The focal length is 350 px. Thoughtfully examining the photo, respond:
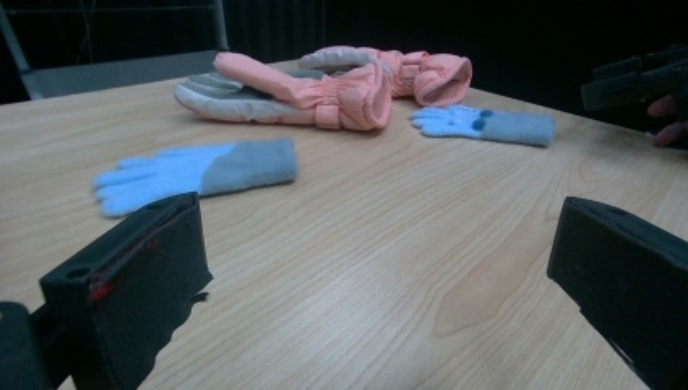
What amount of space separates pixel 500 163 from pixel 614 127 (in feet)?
0.607

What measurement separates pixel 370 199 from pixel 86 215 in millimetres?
179

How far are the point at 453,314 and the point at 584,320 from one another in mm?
60

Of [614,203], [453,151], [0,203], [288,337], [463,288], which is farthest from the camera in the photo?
[453,151]

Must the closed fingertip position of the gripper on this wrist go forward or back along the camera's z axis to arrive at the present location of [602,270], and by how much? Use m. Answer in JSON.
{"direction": "back", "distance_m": 0.040}

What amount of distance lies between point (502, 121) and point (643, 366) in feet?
0.997

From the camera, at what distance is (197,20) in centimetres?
95.1

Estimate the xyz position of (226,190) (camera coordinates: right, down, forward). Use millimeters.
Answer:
(-80, -3, 239)

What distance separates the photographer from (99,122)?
341 mm

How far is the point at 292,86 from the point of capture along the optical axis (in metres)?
0.324

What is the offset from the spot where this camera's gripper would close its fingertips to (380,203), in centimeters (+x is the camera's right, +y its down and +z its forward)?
(1.5, -0.2, 12.4)

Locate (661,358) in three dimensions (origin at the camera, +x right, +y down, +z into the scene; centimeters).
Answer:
(5.6, 2.9, 6.2)

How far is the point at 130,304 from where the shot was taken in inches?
2.52

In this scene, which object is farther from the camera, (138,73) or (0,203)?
(138,73)

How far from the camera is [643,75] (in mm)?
299

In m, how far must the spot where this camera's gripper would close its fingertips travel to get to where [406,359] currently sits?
0.067

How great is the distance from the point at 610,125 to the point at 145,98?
524 millimetres

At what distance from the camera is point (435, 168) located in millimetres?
284

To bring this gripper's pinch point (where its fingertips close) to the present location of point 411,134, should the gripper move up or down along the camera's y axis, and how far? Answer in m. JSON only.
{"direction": "up", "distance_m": 0.067}

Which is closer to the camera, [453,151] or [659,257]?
[659,257]

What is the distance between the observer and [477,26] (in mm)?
659

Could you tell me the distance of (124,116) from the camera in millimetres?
356

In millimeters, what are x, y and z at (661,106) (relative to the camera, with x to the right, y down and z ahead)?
(291, -82, 321)

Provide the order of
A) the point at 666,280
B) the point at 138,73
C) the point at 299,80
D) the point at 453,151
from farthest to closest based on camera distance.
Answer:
1. the point at 138,73
2. the point at 299,80
3. the point at 453,151
4. the point at 666,280

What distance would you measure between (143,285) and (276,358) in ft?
0.289

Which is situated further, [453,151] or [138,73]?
[138,73]

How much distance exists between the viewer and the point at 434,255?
0.196 meters
